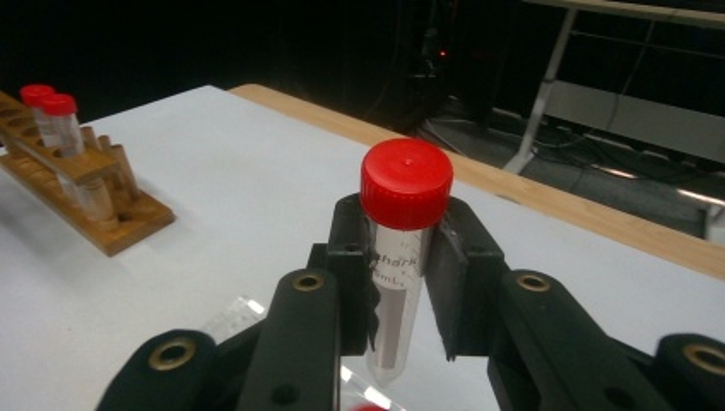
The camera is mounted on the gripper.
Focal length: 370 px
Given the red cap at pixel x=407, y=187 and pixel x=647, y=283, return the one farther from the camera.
pixel x=647, y=283
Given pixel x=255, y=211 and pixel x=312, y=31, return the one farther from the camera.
pixel x=312, y=31
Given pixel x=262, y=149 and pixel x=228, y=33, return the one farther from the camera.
pixel x=228, y=33
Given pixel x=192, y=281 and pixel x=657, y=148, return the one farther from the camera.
pixel x=657, y=148
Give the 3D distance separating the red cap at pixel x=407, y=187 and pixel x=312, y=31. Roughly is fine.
around 168 cm
